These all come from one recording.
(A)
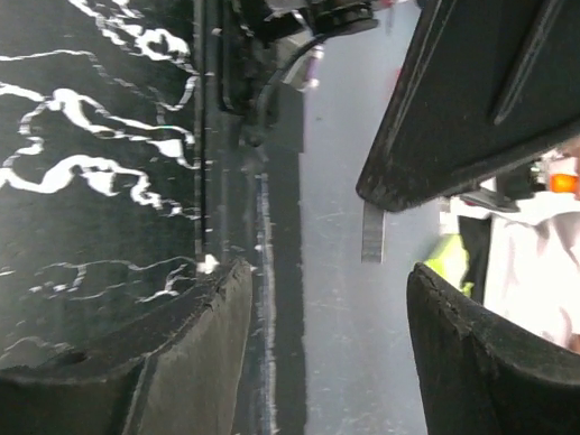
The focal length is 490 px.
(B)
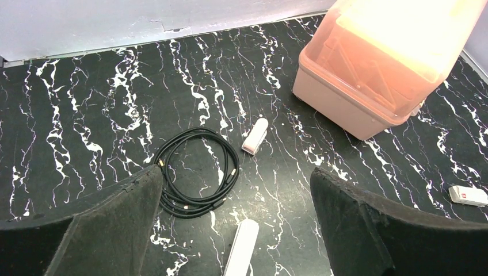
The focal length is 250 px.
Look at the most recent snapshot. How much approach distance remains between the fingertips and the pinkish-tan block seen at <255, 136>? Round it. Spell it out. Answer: Eight inches.
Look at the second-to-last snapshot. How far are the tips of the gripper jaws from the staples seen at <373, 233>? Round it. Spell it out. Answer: One inch.
